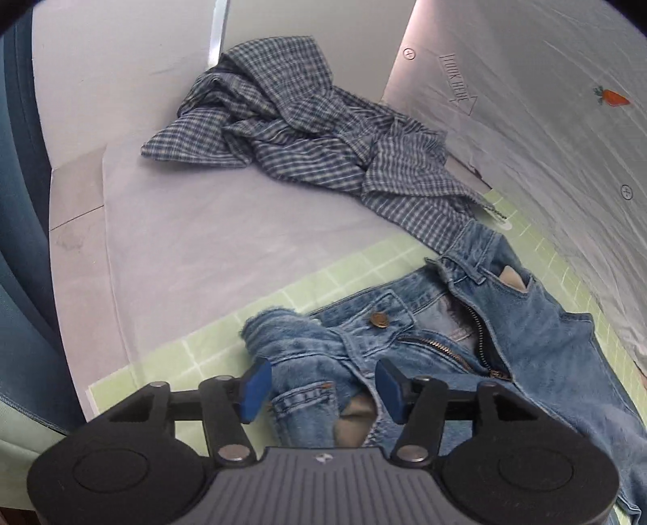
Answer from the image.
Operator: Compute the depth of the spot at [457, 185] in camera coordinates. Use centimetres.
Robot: 36.6 cm
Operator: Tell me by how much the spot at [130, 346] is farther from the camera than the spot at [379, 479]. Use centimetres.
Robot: 13.8 cm
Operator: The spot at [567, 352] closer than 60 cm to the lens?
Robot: yes
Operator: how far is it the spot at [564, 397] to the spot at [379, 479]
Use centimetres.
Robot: 31.9 cm
